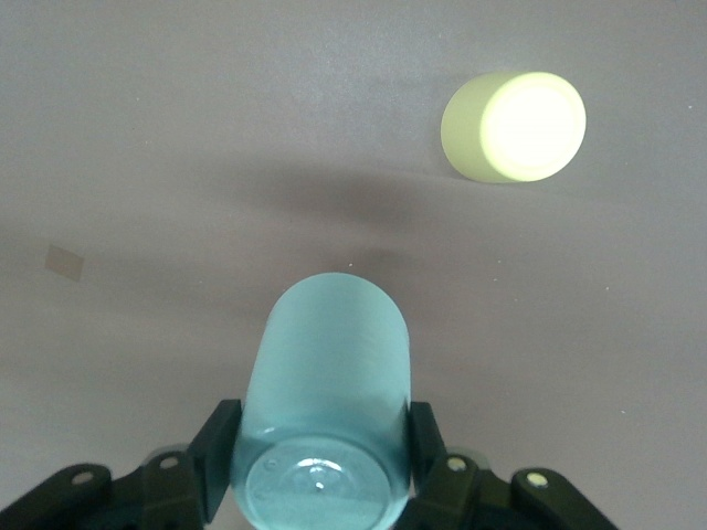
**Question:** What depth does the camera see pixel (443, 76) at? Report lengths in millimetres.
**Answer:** approximately 297 mm

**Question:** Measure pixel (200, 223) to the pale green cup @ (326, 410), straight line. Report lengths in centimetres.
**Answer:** approximately 25.0 cm

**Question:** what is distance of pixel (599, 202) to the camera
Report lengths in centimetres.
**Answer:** approximately 31.7 cm

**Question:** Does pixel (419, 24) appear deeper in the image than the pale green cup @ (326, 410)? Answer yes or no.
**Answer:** yes

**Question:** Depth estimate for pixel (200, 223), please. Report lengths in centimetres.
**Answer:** approximately 33.6 cm

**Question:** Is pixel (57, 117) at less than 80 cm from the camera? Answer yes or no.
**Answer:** yes

